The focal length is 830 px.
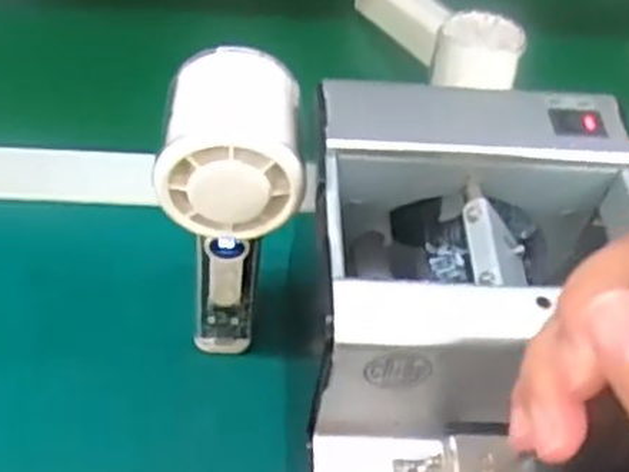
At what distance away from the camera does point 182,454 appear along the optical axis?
389 mm

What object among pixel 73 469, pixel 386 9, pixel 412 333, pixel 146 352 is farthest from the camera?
pixel 386 9

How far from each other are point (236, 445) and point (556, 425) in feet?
0.69

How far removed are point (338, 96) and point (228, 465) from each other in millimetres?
178

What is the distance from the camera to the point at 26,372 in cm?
40.7

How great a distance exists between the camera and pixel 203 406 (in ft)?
1.33

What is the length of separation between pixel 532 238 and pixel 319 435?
0.13 metres

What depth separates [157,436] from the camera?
0.39 m

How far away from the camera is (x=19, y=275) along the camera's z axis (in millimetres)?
436

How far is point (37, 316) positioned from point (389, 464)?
0.696 feet

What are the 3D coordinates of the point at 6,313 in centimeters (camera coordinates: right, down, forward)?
(-15.8, 4.0, 42.2)

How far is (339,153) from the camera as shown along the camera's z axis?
12.40 inches

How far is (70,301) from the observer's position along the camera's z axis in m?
0.43

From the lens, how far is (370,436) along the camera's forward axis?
0.31 metres

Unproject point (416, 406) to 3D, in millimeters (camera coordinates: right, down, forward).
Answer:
(37, 63, 306)

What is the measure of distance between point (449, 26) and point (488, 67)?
0.04 meters

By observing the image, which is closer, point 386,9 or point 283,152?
point 283,152

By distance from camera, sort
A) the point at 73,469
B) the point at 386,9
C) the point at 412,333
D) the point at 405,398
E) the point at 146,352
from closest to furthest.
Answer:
the point at 412,333, the point at 405,398, the point at 73,469, the point at 146,352, the point at 386,9

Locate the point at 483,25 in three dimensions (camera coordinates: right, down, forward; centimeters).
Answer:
(10.9, -13.6, 54.0)

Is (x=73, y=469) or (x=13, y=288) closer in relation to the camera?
(x=73, y=469)

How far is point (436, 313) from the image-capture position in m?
0.27

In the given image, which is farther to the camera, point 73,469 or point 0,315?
point 0,315
